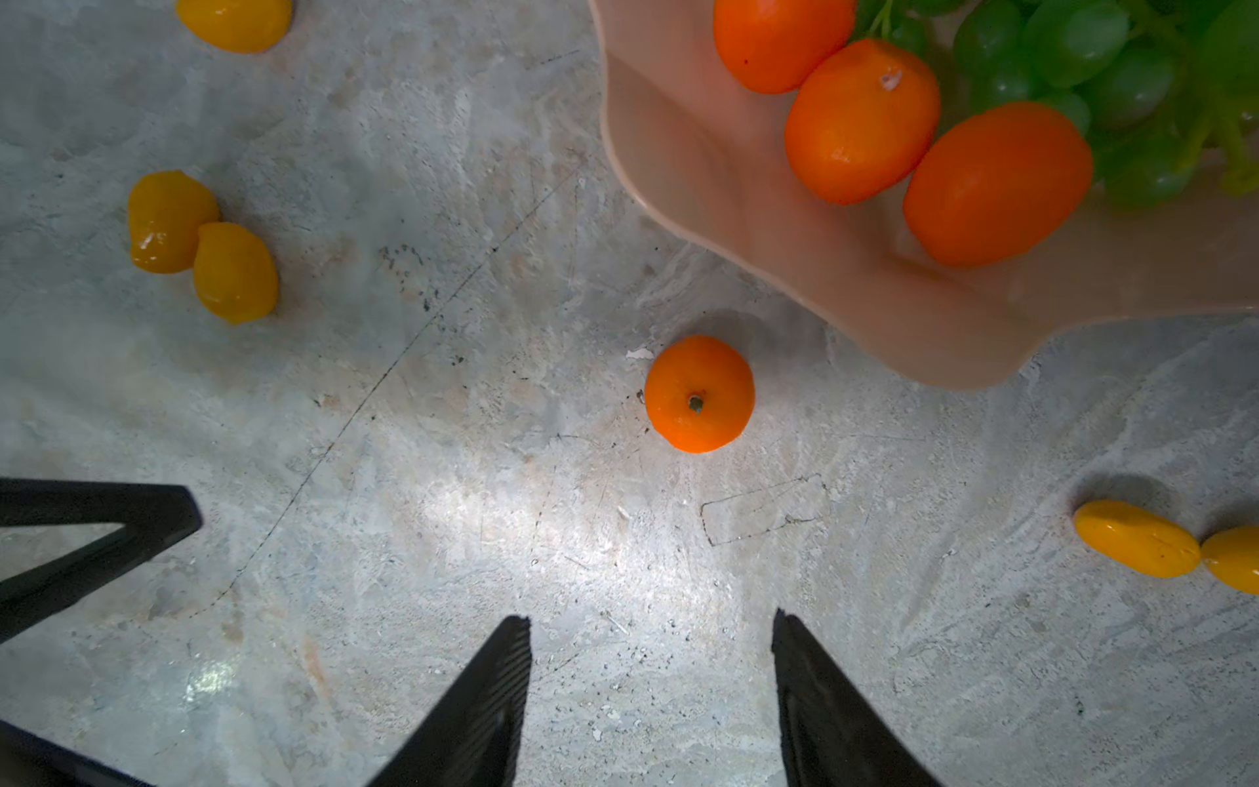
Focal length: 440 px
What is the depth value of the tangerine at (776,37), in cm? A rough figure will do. 13 cm
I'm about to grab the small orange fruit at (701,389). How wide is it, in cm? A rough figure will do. 4 cm
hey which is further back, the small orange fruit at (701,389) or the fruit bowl the small orange fruit
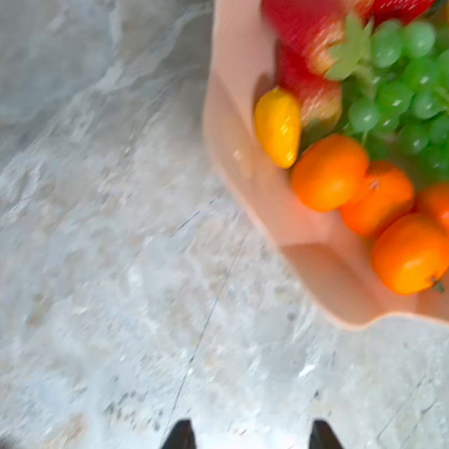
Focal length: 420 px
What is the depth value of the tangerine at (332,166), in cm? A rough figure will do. 22 cm
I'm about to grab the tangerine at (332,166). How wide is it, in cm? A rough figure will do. 4 cm
